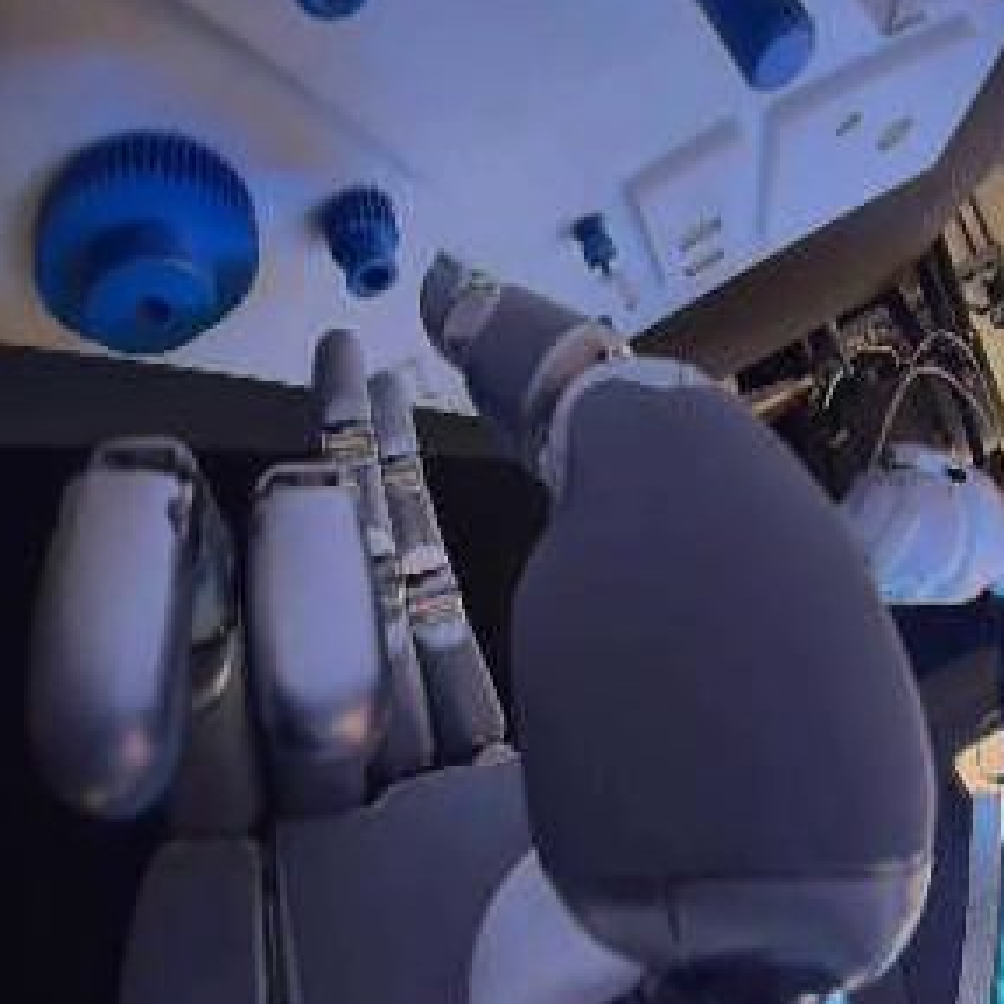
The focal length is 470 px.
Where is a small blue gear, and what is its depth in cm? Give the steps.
Position in the image: (358, 225)
Edges: (332, 257), (398, 224)
Size in pixels = sqrt((398 - 332)^2 + (257 - 224)^2) = 74 px
Actual size ≈ 2.2 cm
Depth = focal length * actual size / size in pixels = 470 * 2.2 / 74 = 14.0 cm
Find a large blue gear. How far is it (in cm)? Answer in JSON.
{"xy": [145, 236], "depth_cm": 8.6}
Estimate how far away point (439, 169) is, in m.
0.134
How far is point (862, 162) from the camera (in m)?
0.200
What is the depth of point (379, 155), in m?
0.120
